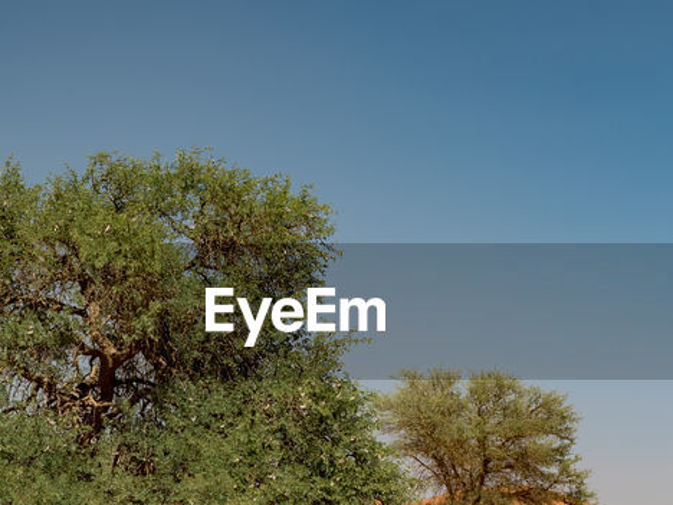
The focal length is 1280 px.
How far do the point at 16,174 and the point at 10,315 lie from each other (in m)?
2.47

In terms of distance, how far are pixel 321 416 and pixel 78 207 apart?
510 centimetres

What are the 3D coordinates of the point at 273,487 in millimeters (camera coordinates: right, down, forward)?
(-929, 3535, 19164)

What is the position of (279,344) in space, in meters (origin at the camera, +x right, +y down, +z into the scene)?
(-0.94, 1.57, 21.61)

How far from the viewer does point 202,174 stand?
2158cm

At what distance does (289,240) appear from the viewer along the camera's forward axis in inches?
843

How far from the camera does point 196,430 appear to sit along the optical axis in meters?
19.7

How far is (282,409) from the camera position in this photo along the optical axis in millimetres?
20412

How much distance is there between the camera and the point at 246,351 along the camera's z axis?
21.5m

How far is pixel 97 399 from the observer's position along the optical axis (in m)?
20.6

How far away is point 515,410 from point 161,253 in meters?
21.8

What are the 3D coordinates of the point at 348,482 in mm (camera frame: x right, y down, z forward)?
(204, 3697, 20337)

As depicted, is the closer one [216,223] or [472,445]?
[216,223]

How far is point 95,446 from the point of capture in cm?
1986

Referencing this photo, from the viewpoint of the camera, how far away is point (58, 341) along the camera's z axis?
2044 centimetres

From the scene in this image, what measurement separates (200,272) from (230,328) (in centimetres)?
124

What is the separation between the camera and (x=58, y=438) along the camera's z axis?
1931 cm

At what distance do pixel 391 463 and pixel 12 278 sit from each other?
683 cm

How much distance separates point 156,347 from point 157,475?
2.31 m
